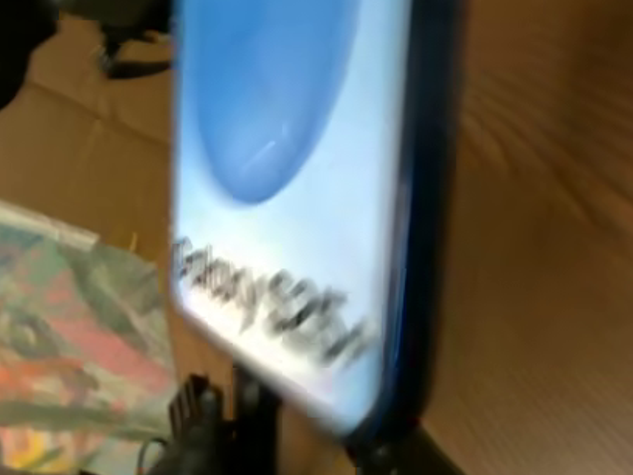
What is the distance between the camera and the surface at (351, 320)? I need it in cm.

6.5 centimetres.

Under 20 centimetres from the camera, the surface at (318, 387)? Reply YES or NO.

YES.

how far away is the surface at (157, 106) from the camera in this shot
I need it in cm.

75.1 centimetres.

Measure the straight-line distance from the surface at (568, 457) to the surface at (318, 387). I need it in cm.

25.4 centimetres.

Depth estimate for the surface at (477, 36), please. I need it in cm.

43.2 centimetres.

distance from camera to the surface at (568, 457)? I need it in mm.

267 millimetres.

